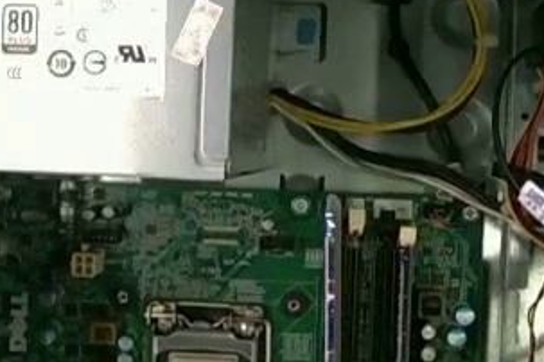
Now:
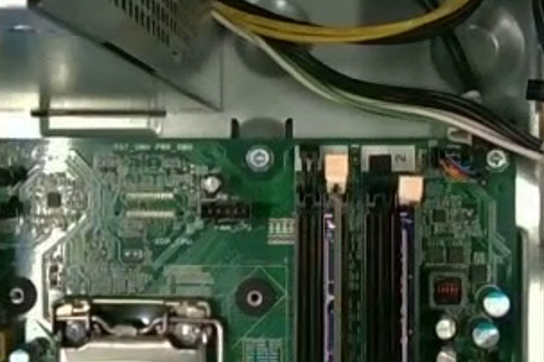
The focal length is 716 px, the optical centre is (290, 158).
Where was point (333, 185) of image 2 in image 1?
[353, 230]
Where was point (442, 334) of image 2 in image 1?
[426, 336]
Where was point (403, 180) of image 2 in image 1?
[402, 229]
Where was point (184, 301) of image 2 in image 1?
[243, 306]
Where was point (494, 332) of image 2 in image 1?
[463, 336]
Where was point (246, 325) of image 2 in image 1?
[287, 324]
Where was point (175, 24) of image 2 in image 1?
[258, 131]
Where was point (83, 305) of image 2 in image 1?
[170, 306]
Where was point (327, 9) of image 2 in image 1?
[353, 95]
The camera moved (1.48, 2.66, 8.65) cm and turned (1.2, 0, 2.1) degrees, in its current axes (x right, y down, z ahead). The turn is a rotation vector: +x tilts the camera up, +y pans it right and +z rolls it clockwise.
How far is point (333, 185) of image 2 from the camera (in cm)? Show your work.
Same point in image 1: (353, 230)
Lens distortion: small
With the camera's turn undone = (353, 230) rotated by (-1.2, 0, -2.1) degrees = (356, 243)
Shift in y = 243 − 185 = 58 px
Pixels from centre = 243 − 158 = 85 px
Depth = (focal length × move down − pixels from centre × move ahead) / shift = (716 × 2.66 − 85 × 8.65) / 58 = (1904.56 − 735.25) / 58 = 1169.31 / 58 = 20.2 cm
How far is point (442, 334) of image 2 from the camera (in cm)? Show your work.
Same point in image 1: (426, 336)
Lens distortion: small
With the camera's turn undone = (426, 336) rotated by (-1.2, 0, -2.1) degrees = (433, 347)
Shift in y = 347 − 334 = 13 px
Pixels from centre = 347 − 158 = 189 px
Depth = (focal length × move down − pixels from centre × move ahead) / shift = (716 × 2.66 − 189 × 8.65) / 13 = (1904.56 − 1634.85) / 13 = 269.71 / 13 = 20.7 cm
